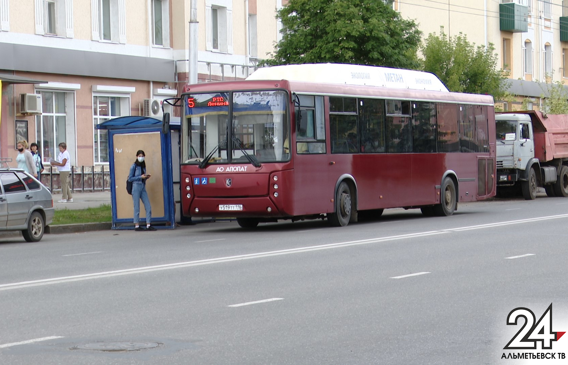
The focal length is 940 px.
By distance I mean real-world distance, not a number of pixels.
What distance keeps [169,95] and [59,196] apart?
6.88 meters

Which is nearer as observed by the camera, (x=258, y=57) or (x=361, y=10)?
(x=361, y=10)

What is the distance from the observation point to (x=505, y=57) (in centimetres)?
5575

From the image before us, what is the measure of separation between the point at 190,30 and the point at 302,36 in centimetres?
574

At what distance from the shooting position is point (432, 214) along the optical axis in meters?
23.6

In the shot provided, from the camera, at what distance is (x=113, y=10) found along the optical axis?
3266 cm

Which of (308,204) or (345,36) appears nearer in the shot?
(308,204)

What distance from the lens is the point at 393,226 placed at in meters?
19.2

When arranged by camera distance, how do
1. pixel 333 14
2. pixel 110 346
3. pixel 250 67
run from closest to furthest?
pixel 110 346 → pixel 333 14 → pixel 250 67

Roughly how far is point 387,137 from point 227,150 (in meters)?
4.43

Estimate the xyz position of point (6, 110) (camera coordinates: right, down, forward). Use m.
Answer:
(-8.51, -2.21, 28.70)

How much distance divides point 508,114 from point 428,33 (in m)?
21.4

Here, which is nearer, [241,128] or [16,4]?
[241,128]

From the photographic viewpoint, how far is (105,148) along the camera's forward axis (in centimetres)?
3262

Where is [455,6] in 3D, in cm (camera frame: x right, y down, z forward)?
(997, -1021, 5438)

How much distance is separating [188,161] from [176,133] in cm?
266

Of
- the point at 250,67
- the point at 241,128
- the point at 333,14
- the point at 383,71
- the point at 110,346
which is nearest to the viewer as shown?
the point at 110,346

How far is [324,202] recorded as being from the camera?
741 inches

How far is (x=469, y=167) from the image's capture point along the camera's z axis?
24.1m

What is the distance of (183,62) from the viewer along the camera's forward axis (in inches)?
1362

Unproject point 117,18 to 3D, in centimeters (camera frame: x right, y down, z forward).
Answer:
(-581, -571, 3259)

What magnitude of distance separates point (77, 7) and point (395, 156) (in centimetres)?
1460

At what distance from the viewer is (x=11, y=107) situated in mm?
28875
